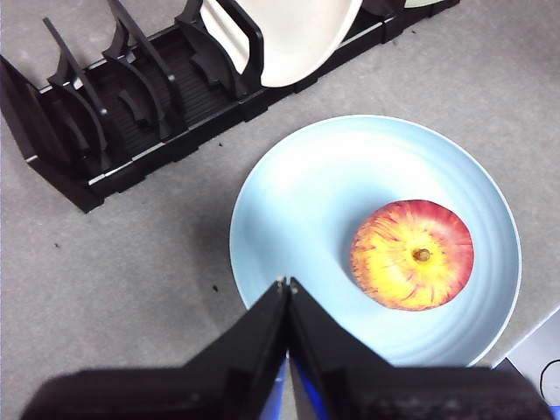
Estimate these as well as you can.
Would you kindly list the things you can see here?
I can see an apple, a light blue plate, a black dish rack, a cream-white plate and part of a dark gripper.
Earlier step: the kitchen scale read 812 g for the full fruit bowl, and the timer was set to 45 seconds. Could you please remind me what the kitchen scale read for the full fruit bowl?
The kitchen scale read 812 g.
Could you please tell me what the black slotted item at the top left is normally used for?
It is normally used to hold dishes upright so they can dry or be stored.
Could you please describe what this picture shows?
A red and yellow apple sits on a light blue plate on a grey surface, next to a black rack holding a cream-white plate, with a dark gripper at the bottom edge.
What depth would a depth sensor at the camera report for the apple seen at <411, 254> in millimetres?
251
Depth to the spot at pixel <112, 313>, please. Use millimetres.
282
